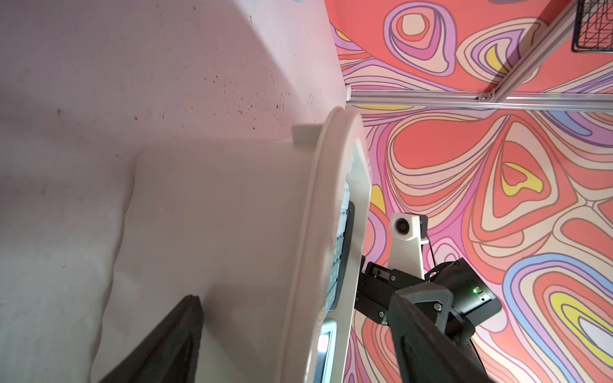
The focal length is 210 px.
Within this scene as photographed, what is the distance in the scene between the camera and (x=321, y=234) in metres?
0.08

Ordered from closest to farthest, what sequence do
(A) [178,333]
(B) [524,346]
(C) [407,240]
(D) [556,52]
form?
(A) [178,333], (C) [407,240], (D) [556,52], (B) [524,346]

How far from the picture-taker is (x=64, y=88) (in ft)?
0.36

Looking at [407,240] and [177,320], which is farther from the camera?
[407,240]

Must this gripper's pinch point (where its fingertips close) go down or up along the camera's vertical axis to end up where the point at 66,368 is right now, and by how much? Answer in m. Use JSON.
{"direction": "down", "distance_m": 0.048}

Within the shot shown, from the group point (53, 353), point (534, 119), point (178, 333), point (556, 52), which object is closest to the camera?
point (178, 333)

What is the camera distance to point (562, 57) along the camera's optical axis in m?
0.49

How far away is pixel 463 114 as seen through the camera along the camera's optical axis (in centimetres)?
68.3

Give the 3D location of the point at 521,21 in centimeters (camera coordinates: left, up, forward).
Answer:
(-44.2, 32.3, 44.2)

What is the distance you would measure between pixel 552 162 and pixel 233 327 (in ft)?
2.89

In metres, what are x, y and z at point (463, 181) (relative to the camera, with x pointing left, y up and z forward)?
(-0.475, 0.020, 0.654)

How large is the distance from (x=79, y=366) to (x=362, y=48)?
2.300 feet

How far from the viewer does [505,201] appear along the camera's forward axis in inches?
24.17

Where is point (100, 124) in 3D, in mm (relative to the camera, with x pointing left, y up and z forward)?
(120, 35, 124)

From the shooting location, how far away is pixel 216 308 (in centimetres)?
9.6

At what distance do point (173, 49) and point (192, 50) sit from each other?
18mm

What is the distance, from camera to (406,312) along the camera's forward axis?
0.286ft

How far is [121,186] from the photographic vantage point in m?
0.14

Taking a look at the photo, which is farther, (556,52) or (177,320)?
(556,52)

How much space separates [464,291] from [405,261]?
0.09m

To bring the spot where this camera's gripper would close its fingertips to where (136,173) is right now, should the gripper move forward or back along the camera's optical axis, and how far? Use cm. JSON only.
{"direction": "forward", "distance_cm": 4.8}

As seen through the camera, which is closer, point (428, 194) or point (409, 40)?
point (409, 40)

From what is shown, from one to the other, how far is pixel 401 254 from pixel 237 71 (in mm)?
300

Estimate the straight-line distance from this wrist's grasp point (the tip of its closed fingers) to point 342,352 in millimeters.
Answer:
210

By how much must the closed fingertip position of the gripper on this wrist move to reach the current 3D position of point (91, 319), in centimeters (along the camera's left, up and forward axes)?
(13.5, -2.6, 3.8)

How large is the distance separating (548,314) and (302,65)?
0.82 meters

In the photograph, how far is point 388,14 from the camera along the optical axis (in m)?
0.48
